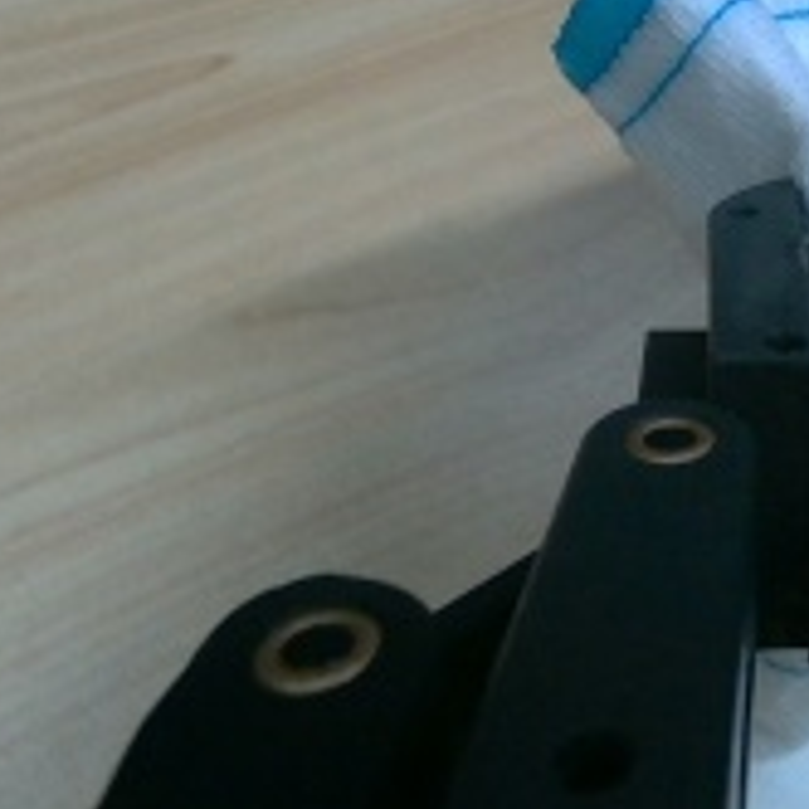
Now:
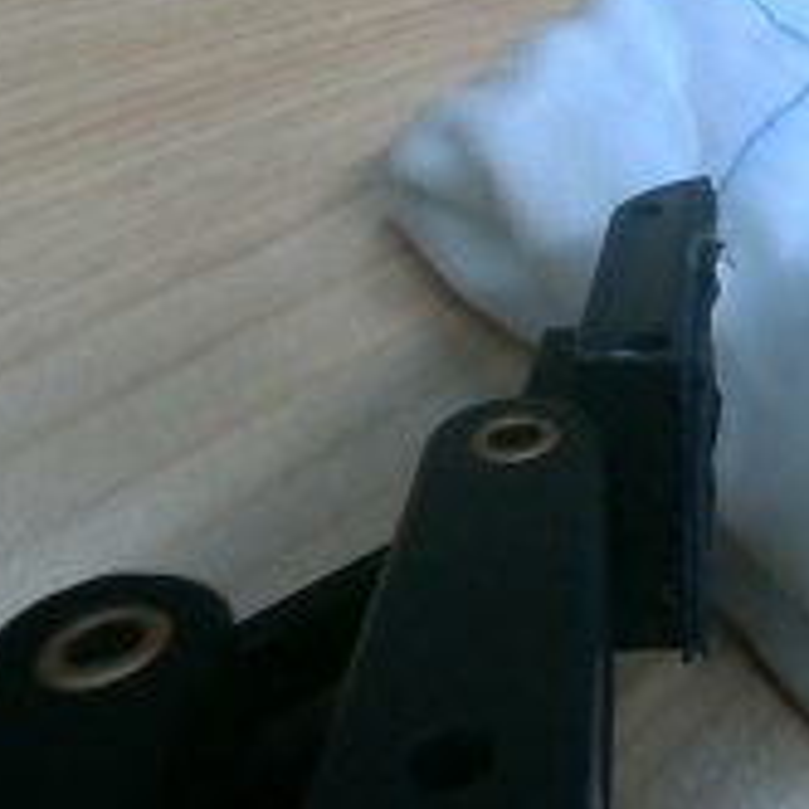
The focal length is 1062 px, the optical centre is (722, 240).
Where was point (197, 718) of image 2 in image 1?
on the gripper
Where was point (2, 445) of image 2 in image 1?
out of view
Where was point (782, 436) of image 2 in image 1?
out of view
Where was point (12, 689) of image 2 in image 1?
on the gripper
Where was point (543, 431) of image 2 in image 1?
on the gripper
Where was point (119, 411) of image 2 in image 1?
out of view
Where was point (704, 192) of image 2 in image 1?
on the gripper
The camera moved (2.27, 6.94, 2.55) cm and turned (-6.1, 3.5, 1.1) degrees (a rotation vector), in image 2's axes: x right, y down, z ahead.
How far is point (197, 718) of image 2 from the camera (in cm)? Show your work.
Match in image 1: it moves with the camera, so can't triangulate
Estimated depth ≈ 5.4 cm
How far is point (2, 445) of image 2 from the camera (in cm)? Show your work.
Match in image 1: out of view, so can't triangulate
Estimated depth ≈ 10.4 cm
